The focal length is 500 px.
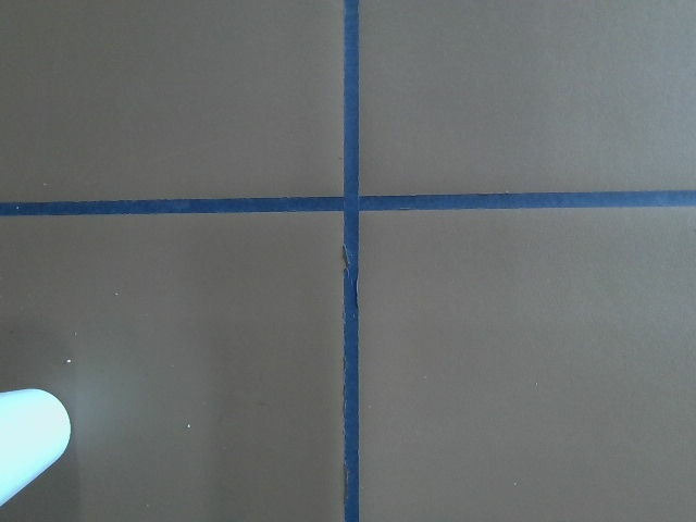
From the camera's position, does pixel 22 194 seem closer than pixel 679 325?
No

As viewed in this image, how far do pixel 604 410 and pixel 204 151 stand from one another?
0.322 meters

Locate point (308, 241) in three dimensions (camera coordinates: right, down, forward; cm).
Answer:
(-2.8, -1.2, 34.8)

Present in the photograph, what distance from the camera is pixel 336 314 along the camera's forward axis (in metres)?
0.346

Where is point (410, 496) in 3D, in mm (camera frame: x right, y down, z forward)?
(42, 162, 342)

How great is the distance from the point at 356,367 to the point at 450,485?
10.2cm

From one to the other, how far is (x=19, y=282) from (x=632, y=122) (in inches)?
17.39

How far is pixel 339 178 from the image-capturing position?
34.5 cm

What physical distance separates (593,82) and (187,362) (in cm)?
33.5

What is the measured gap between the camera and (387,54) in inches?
13.44

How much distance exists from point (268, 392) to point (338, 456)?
0.066 meters

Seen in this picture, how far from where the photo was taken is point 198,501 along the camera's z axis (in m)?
0.356

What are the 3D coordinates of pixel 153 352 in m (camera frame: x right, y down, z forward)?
(-0.139, 0.067, 0.359)

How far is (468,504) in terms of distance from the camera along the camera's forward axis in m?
0.339

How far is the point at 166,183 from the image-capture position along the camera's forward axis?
0.357 m

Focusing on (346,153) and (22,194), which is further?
(22,194)

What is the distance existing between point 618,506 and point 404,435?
0.147 m

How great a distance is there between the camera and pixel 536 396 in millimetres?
334

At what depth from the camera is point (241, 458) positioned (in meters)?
0.353

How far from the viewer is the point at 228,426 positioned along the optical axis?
35.4 centimetres
